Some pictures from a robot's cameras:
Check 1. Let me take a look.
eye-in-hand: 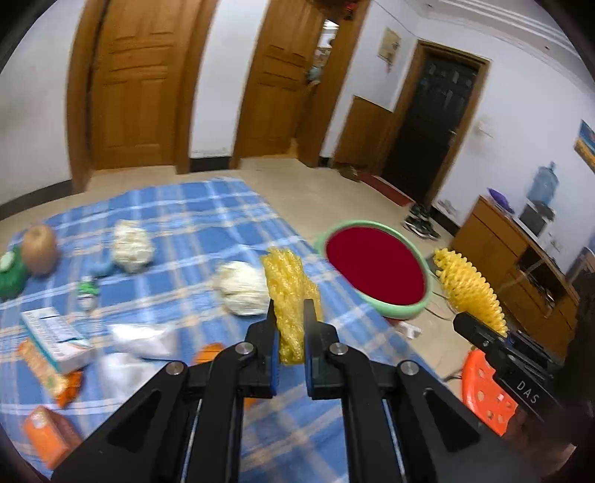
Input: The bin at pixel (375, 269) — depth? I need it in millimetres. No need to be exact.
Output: 517 mm
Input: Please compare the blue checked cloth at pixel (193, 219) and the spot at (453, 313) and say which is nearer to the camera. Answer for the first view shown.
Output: the blue checked cloth at pixel (193, 219)
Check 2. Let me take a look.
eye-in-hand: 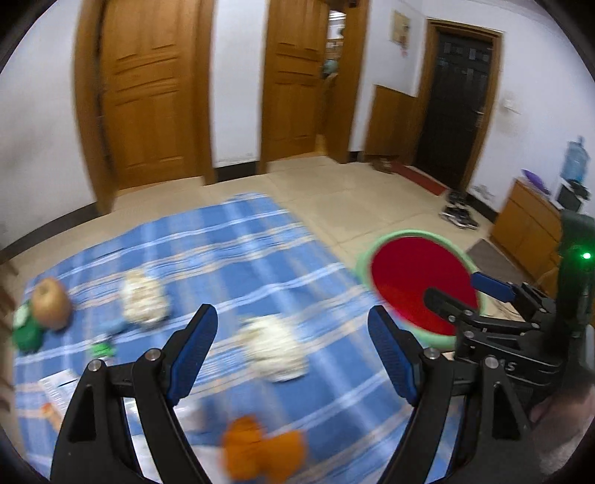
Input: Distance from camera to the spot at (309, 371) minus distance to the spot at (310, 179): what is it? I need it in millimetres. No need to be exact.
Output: -1589 mm
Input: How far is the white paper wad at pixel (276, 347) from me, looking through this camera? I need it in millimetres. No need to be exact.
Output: 181 mm
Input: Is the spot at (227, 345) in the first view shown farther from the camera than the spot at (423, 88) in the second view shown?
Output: no
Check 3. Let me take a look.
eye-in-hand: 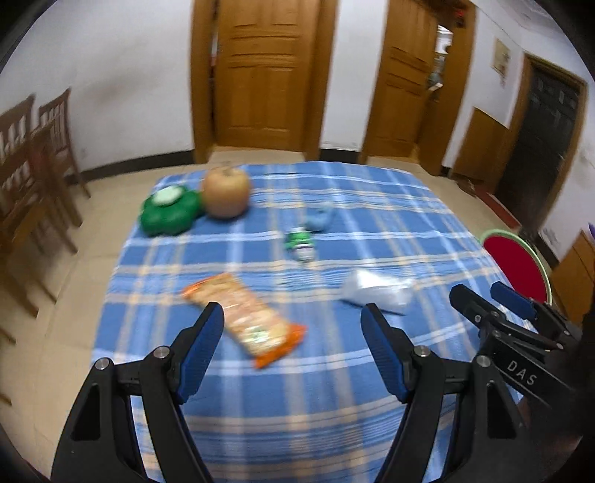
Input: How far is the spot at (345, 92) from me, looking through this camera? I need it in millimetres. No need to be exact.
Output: 1343 mm
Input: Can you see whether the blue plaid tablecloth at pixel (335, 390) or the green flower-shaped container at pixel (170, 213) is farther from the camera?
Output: the green flower-shaped container
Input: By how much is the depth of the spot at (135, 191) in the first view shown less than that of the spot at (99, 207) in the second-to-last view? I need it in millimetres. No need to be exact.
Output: 873 mm
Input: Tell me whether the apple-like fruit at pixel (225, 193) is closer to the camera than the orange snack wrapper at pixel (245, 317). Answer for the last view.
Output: no
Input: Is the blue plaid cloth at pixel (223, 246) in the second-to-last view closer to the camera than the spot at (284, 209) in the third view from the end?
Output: yes
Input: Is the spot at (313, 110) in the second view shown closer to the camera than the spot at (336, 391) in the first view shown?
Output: no
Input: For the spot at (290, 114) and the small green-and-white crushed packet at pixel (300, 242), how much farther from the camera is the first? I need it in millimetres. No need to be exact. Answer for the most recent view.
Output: 1384 mm
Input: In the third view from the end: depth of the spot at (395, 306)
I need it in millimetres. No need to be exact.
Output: 305 mm
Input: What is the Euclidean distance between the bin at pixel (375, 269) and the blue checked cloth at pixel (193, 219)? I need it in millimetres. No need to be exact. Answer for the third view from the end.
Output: 408 mm
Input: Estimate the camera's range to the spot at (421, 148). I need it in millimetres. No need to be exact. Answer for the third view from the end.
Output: 2211 mm
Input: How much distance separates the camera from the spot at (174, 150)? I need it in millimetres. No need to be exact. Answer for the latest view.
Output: 1465 mm
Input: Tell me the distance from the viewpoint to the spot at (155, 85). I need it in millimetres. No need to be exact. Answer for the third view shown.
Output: 1066 mm
